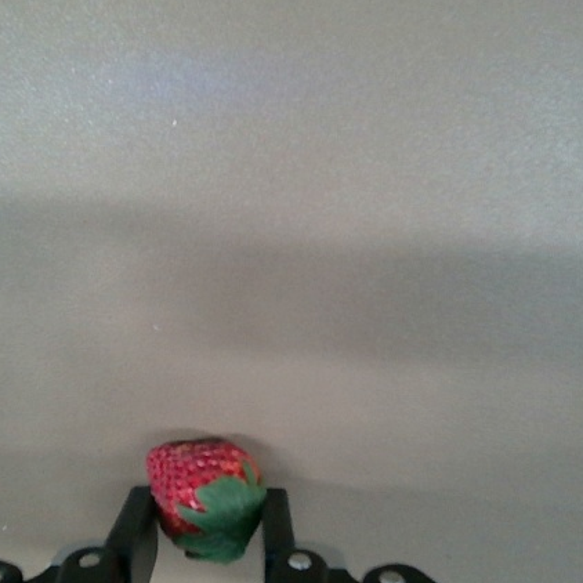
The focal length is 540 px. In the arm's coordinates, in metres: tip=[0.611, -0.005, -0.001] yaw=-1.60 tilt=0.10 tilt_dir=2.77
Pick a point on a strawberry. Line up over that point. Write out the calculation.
Strawberry: pixel (207, 489)
Where the gripper would land: (211, 520)
Offset right in the picture ≈ 0.000 m
Offset up in the picture ≈ 0.019 m
Picture right, in the arm's axes = (cos(yaw), sin(yaw)) = (cos(-1.60), sin(-1.60)) = (-0.029, -1.000)
Picture up, in the arm's axes = (-sin(yaw), cos(yaw)) = (1.000, -0.029)
Move = offset right × picture right + offset up × picture up = 0.000 × (-0.029, -1.000) + 0.019 × (1.000, -0.029) = (0.019, -0.001) m
New position = tip + move = (0.611, -0.005) + (0.019, -0.001) = (0.630, -0.006) m
Length of the move = √(0.019² + (-0.001)²) = 0.019 m
Lined up to begin with (within 0.02 m)? 0.019 < 0.02, so yes
